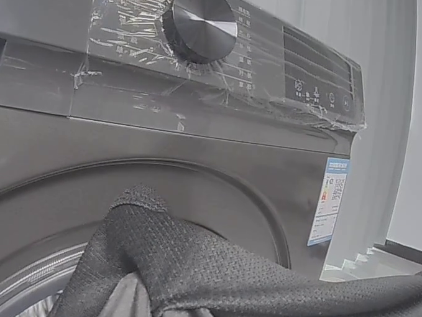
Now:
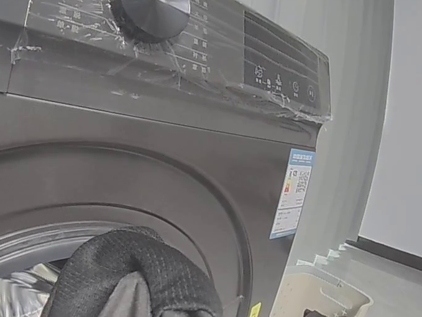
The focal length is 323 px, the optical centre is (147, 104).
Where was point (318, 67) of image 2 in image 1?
[352, 77]
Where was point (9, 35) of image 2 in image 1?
[70, 61]
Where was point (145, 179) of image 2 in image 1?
[194, 192]
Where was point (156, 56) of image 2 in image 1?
[207, 76]
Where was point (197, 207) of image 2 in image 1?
[241, 217]
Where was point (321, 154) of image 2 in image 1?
[353, 160]
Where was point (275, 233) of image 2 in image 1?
[312, 240]
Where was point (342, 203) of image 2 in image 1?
[369, 207]
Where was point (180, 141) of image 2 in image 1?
[227, 155]
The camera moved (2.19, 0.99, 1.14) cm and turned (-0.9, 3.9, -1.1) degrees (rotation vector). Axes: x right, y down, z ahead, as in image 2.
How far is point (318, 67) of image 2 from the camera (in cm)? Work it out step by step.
Match in image 1: (352, 77)
Lens distortion: too large to triangulate
Depth by eye ≈ 37.3 cm
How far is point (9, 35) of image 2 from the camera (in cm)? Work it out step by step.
Match in image 1: (70, 61)
Lens distortion: too large to triangulate
Depth by eye ≈ 17.5 cm
